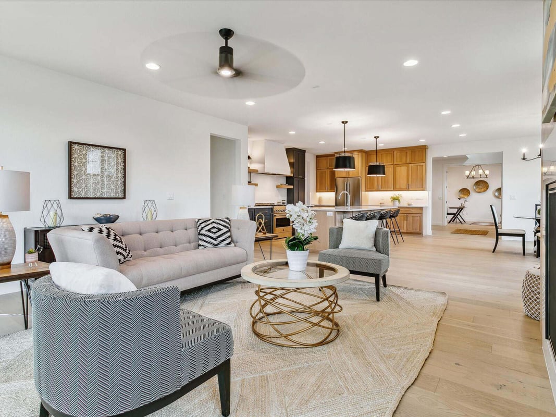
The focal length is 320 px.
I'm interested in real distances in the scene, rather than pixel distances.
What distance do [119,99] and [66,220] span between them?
179 centimetres

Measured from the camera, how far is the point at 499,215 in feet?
43.2

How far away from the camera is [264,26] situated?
2783 millimetres

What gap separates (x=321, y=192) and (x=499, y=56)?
24.0ft

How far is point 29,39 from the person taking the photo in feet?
9.84

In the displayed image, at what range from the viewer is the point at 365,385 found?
5.87ft

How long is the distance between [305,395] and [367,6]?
2766 mm

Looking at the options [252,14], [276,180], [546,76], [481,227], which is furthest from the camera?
[481,227]

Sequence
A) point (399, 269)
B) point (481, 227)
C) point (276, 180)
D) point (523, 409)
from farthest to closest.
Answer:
point (481, 227) → point (276, 180) → point (399, 269) → point (523, 409)

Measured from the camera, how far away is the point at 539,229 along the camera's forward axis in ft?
19.8

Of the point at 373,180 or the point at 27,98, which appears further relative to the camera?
the point at 373,180

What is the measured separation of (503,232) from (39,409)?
279 inches

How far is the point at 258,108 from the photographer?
527 cm

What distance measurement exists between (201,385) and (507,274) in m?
4.44

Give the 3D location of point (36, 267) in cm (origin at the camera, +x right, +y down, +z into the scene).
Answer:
(-186, 45, 239)

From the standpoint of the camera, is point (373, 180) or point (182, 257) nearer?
point (182, 257)

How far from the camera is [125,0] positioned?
7.91 ft

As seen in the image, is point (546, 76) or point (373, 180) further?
point (373, 180)

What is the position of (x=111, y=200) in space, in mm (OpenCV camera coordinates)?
(-2300, -112, 4331)

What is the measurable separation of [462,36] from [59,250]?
4171 millimetres

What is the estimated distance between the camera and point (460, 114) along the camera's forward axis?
5748 mm

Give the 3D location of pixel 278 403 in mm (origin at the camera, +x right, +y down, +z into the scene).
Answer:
(1, 994, 1621)

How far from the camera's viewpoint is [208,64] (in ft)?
10.3
